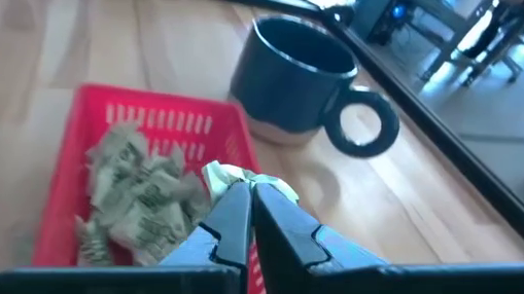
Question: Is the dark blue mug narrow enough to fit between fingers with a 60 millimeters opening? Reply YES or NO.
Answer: NO.

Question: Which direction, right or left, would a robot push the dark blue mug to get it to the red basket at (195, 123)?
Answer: left

